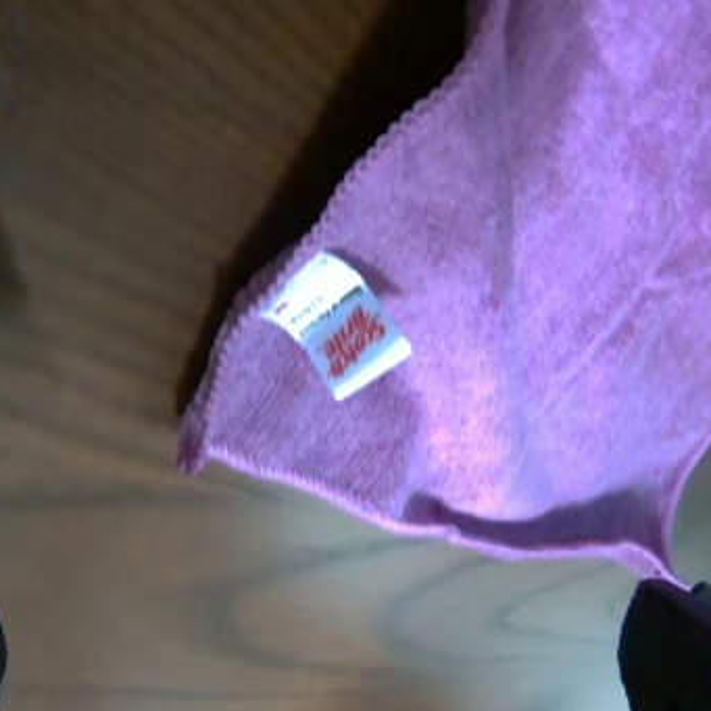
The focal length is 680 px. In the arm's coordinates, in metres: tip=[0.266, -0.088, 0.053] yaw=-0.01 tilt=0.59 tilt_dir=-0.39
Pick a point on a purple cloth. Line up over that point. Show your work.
Purple cloth: at (616, 217)
Spot straight below the gripper: (127, 371)
Error right in the image: about 0.142 m
Error up in the image: about 0.003 m
Image right, in the arm's axes = (cos(yaw), sin(yaw)) = (cos(-0.01), sin(-0.01)) = (1.000, -0.010)
Image up, in the arm's axes = (-sin(yaw), cos(yaw)) = (0.010, 1.000)
Move = error right * image right + error up * image up = 0.142 * (1.000, -0.010) + 0.003 * (0.010, 1.000) = (0.142, 0.002) m
New position = tip + move = (0.266, -0.088) + (0.142, 0.002) = (0.408, -0.086) m
Length of the move = sqrt(0.142^2 + 0.002^2) = 0.142 m
Lined up before moving (within 0.02 m)? 0.142 >= 0.02, so no
